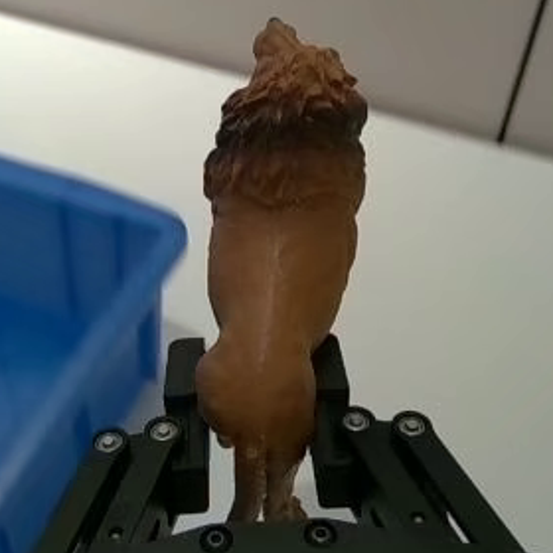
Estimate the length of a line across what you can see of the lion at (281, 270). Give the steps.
Real span: about 2.9 cm
Edge pixels: (208, 268), (348, 273)
Span in the image = sqrt((348 - 208)^2 + (273 - 268)^2) = 140 px
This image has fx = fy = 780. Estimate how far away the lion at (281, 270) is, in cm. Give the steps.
Distance from the camera = focal length * real span / span in the image = 780 * 2.9 / 140 = 16.2 cm
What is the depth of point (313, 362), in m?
0.158
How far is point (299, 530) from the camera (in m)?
0.114
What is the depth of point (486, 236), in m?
0.404
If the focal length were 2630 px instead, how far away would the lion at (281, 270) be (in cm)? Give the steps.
Distance from the camera = focal length * real span / span in the image = 2630 * 2.9 / 140 = 54.5 cm
